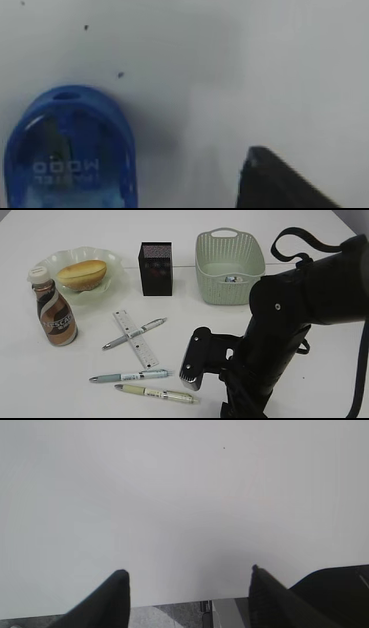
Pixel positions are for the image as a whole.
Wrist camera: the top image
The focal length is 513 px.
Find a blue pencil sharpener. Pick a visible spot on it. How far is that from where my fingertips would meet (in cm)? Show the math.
Where the fingertips would meet: at (115, 163), depth ≈ 12.1 cm
Blue pencil sharpener: at (73, 164), depth ≈ 13.8 cm
Forward = object depth − fingertip depth = 13.8 − 12.1 = 1.7 cm
Right of the fingertips ≈ -1.1 cm
Down from the fingertips ≈ 0.4 cm
Straight-line distance = √(forward² + right² + down²) = √(1.7² + (-1.1)² + 0.4²) = 2.1 cm
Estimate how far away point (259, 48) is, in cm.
15.1
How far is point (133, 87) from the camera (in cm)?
15.3
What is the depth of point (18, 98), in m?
0.154
